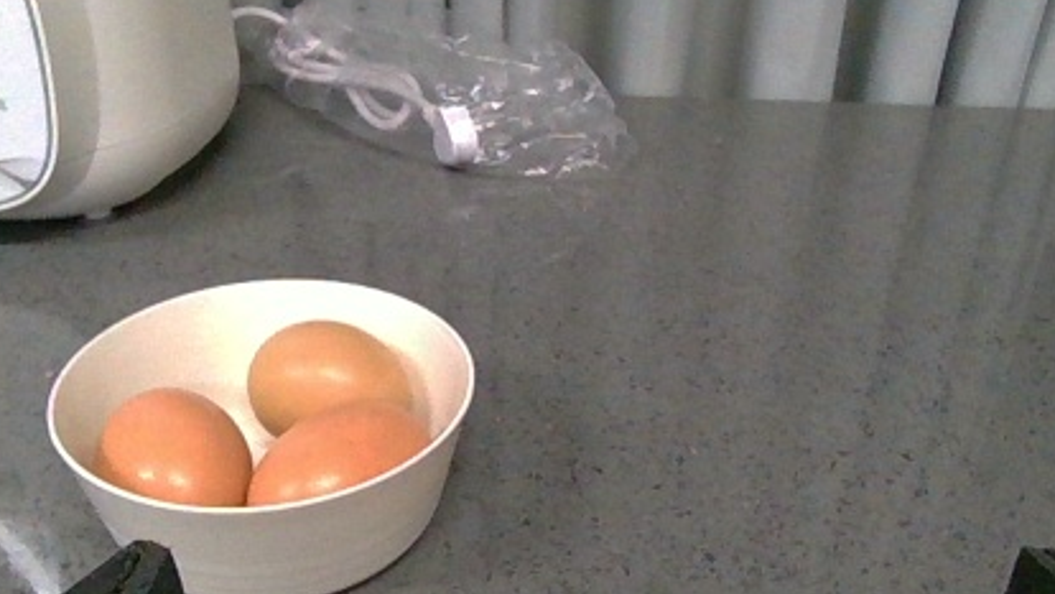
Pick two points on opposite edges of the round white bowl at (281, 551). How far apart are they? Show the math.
True size ≈ 10.6 cm
Opposite edges: (54, 443), (454, 443)
Apparent size = 454 - 54 = 400 px
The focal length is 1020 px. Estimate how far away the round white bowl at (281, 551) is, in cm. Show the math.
Distance from the camera = focal length · true size / apparent size = 1020 · 10.6 / 400 = 27.0 cm
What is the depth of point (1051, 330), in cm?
41.9
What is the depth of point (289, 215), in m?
0.509
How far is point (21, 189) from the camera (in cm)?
44.1
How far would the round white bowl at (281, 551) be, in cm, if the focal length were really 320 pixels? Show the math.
Distance from the camera = focal length · true size / apparent size = 320 · 10.6 / 400 = 8.5 cm
